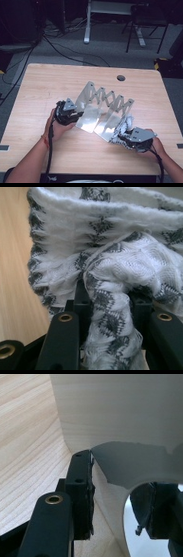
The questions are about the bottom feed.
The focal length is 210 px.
point (x=26, y=426) depth beyond point (x=42, y=527): 141mm.
measured depth of point (x=41, y=426): 203mm.
closer to viewer point (x=36, y=473) vs point (x=110, y=512): Point (x=110, y=512).
